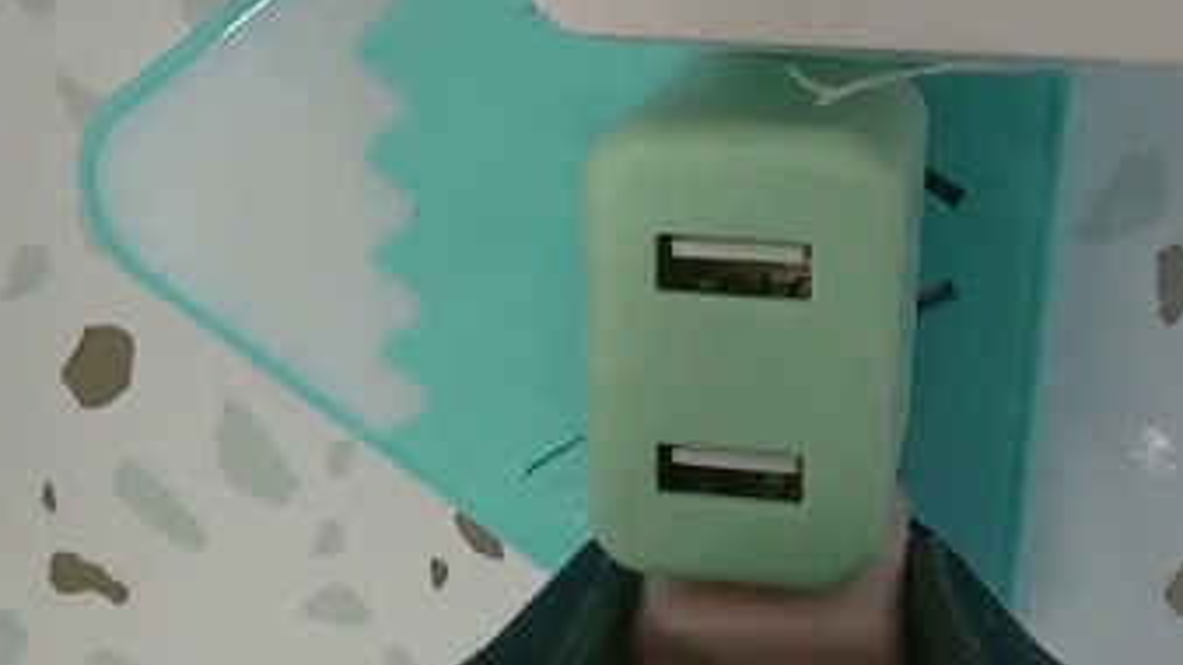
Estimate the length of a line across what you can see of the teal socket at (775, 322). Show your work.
True span ~ 2.5 cm
Edges: (591, 311), (912, 331)
Span in the image = sqrt((912 - 591)**2 + (331 - 311)**2) = 322 px
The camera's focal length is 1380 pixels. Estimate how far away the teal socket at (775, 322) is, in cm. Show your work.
Distance from the camera = focal length * true span / span in the image = 1380 * 2.5 / 322 = 10.7 cm
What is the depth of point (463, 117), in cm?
15.1
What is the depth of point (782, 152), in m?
0.103
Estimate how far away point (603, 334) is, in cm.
10.9
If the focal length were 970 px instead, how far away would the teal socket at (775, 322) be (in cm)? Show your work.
Distance from the camera = focal length * true span / span in the image = 970 * 2.5 / 322 = 7.5 cm
